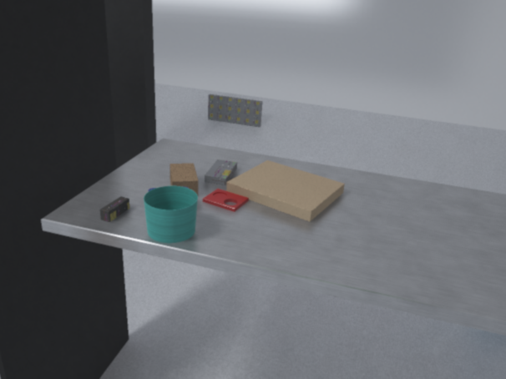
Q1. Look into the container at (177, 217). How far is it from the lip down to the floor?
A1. 0.074 m

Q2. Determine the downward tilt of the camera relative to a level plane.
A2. 26°

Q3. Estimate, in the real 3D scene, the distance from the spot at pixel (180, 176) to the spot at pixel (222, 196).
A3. 0.110 m

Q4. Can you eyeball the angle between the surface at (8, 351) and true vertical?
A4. 0°

